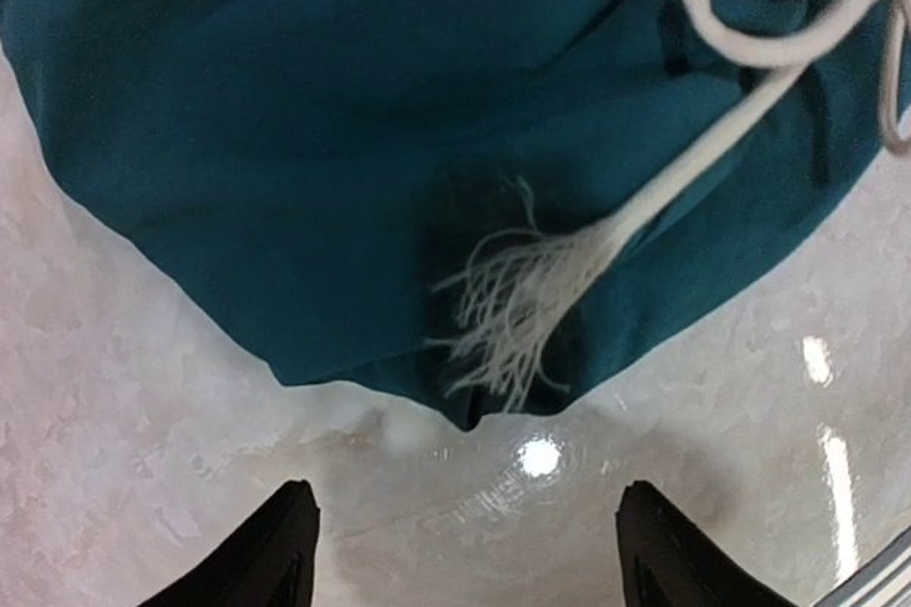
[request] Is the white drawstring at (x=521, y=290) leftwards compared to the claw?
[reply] no
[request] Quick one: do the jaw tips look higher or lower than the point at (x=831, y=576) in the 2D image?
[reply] higher
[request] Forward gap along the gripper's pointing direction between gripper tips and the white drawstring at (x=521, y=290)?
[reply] 2.5in
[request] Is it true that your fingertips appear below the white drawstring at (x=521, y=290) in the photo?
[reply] yes
